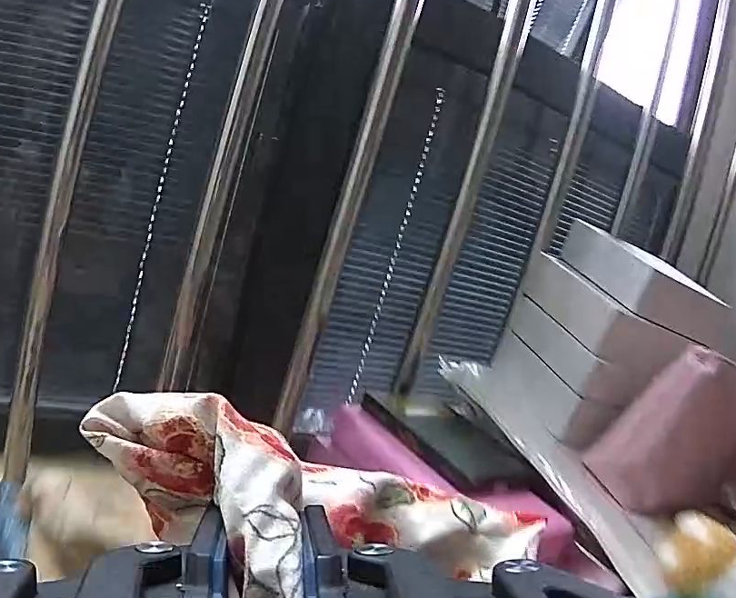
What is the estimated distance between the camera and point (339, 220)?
637 mm

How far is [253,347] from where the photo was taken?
2.271ft

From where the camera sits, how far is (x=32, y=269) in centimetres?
54.1

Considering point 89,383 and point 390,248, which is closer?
point 89,383

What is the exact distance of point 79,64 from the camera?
515 millimetres

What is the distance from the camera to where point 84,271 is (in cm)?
60.7

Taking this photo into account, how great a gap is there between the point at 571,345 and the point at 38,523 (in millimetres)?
509

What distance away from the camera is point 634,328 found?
0.61 metres

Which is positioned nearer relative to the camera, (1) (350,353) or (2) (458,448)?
(2) (458,448)

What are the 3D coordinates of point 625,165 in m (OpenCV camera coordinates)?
(0.340, -0.176, 0.833)

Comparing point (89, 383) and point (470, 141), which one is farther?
point (470, 141)

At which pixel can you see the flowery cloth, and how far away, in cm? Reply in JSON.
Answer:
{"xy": [252, 480], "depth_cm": 14.0}

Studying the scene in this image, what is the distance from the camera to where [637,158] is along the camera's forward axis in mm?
817

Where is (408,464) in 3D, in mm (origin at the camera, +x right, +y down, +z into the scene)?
(37, 145, 586)

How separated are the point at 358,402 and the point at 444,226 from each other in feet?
0.69

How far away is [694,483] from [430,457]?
25.4cm

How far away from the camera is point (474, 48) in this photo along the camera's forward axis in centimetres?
70.8

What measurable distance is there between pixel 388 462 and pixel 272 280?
0.711 feet
